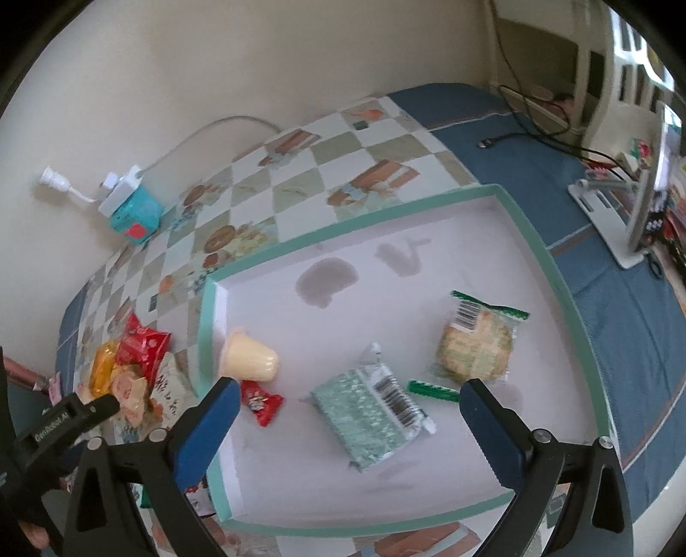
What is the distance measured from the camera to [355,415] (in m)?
0.149

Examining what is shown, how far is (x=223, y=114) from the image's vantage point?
32.0 centimetres

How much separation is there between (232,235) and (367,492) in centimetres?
30.4

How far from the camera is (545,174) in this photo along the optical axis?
0.214 meters

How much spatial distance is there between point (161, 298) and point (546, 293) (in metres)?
0.428

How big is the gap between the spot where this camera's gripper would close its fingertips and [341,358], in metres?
0.067

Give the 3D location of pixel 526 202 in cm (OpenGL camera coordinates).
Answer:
(18.0, 10.1, -20.7)

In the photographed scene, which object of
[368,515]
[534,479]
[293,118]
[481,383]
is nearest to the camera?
[534,479]

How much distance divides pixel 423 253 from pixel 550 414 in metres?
0.166

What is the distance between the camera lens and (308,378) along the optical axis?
19.5 cm

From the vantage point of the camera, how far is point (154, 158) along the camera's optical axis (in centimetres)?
32.3

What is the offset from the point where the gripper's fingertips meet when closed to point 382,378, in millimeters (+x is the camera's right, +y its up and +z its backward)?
(20, -9, -24)

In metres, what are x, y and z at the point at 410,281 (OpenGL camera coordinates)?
(0.050, 0.017, -0.206)

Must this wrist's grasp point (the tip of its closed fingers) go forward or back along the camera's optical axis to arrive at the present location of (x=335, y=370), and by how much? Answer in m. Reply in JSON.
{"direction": "forward", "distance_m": 0.063}

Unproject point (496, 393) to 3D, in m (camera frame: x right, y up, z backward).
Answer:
(0.102, -0.063, -0.153)

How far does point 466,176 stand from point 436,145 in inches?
2.69

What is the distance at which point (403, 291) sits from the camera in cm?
20.4

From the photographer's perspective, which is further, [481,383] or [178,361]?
[178,361]

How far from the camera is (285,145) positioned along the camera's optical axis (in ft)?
1.155

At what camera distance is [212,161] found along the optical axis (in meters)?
0.385

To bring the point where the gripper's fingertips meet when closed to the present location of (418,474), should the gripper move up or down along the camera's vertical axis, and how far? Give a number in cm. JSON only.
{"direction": "down", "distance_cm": 8.0}

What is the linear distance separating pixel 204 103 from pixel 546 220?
1.634 ft

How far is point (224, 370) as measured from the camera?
6.99 inches

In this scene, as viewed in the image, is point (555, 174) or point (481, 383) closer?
point (481, 383)

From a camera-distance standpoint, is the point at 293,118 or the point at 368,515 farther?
the point at 293,118

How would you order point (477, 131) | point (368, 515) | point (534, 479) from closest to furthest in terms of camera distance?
point (534, 479), point (368, 515), point (477, 131)

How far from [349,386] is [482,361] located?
0.277 feet
